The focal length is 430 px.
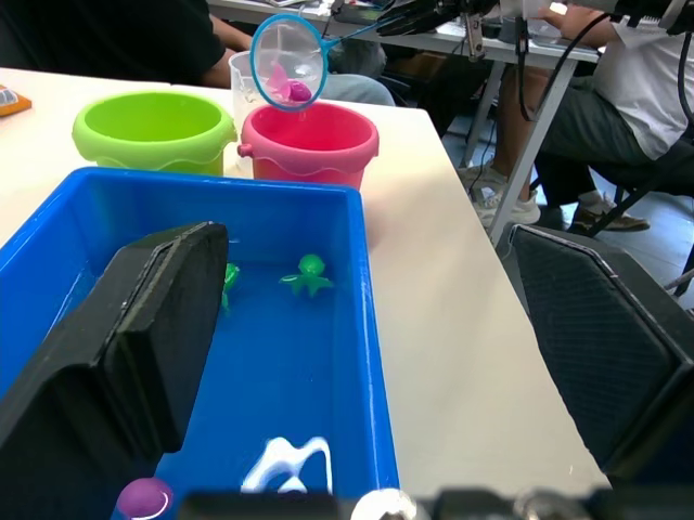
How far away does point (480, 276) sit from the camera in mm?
388

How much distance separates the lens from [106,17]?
0.85m

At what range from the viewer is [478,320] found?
34.0 centimetres

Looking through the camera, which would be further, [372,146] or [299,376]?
[372,146]

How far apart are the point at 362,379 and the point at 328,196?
15.2 cm

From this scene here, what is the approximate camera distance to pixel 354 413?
0.645 feet

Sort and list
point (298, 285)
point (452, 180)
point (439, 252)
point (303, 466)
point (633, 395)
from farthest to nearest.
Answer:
point (452, 180)
point (439, 252)
point (298, 285)
point (303, 466)
point (633, 395)

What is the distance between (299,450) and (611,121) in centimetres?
122.8

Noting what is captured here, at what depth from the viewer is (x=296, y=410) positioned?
24.0 centimetres

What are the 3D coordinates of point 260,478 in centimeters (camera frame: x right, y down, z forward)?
(-4.1, 10.8, 20.7)

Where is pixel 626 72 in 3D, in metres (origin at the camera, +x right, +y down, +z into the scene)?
(0.700, -0.463, 1.047)

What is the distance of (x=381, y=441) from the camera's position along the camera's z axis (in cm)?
17.0

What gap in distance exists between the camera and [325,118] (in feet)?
1.31

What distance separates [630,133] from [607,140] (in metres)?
0.05

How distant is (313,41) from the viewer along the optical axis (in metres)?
0.35

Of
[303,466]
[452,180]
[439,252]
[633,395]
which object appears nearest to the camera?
[633,395]

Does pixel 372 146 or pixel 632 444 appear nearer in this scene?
pixel 632 444

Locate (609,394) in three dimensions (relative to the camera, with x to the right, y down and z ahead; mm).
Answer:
(42, 22, 67)

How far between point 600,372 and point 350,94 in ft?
2.66

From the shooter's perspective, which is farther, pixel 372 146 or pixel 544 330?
pixel 372 146

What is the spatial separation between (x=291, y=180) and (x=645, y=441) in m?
0.30

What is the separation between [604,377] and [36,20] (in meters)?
1.15

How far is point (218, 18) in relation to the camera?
37.24 inches
